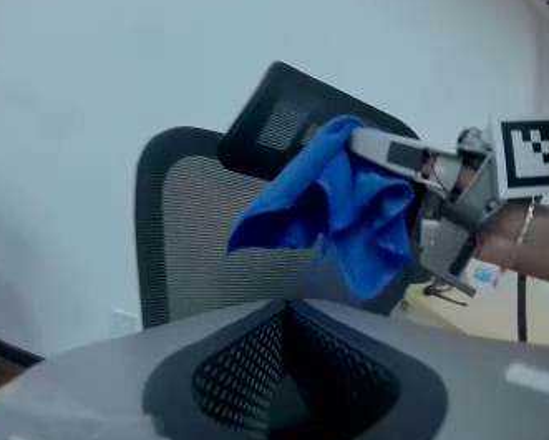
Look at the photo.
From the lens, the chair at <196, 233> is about 0.34 meters away.
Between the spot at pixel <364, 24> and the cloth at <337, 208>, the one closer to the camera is the cloth at <337, 208>.
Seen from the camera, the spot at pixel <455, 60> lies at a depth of 0.74 meters.
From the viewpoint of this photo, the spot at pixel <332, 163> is 0.24 meters away.
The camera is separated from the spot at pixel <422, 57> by 0.71 meters.
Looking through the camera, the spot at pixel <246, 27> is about 0.57 meters away.
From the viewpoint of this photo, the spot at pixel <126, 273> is 0.66 meters away.
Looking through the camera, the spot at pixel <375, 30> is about 0.65 meters away.
